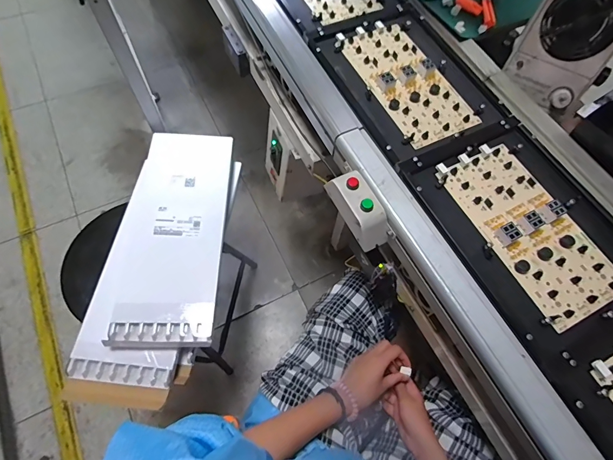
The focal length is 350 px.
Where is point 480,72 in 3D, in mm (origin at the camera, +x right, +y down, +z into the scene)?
(308, -278, 614)

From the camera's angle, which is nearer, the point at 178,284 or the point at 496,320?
the point at 496,320

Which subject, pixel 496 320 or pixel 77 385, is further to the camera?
pixel 77 385

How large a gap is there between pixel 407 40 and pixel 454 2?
143 millimetres

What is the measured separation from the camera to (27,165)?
144.1 cm

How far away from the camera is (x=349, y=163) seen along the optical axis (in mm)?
536

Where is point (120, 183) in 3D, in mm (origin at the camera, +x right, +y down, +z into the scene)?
(-750, -188, 1443)

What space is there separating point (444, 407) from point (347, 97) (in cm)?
55.6

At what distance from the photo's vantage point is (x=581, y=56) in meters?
0.582

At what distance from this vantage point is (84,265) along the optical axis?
0.798 metres

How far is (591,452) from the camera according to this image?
36.2cm

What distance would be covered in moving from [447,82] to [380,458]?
0.648m

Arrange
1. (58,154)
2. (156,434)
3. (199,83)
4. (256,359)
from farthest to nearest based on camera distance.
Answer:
(199,83) > (58,154) > (256,359) > (156,434)

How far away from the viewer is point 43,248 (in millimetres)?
1296

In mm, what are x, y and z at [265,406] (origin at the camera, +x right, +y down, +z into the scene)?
(-68, 293, 587)

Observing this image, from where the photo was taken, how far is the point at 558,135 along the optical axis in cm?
54.4

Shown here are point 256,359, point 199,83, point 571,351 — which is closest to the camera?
point 571,351

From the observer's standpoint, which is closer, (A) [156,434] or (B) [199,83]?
(A) [156,434]

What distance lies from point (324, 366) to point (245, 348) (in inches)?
24.57

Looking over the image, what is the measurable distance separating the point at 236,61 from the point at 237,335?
829 millimetres

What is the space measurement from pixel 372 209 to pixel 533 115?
334 mm

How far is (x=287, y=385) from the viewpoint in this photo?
1.929ft

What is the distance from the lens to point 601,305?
1.434 feet
